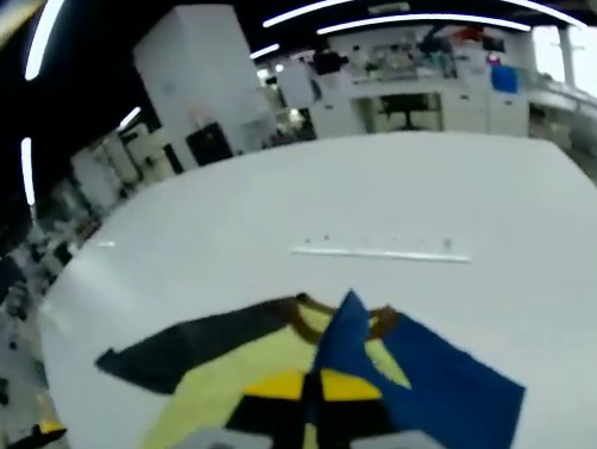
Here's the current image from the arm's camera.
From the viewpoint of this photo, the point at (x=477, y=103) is 146.8 cm away.
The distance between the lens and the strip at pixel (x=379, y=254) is 36.2 cm.
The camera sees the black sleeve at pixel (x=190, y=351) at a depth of 30.8 cm.
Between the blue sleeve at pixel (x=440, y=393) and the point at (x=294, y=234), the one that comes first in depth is the blue sleeve at pixel (x=440, y=393).
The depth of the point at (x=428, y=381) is 18.6 cm.
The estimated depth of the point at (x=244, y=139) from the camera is 262.5 cm.
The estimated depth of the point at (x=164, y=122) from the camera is 257.0 cm.
